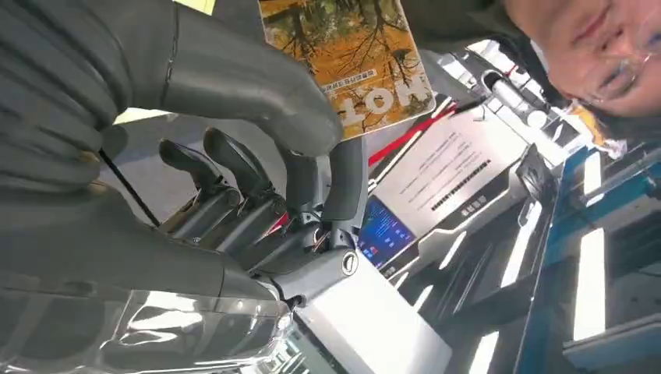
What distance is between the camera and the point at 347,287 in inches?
141.79

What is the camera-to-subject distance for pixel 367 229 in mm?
8081

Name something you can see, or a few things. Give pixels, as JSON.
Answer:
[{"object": "blue screen", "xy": [383, 233]}, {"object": "card", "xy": [351, 54]}]
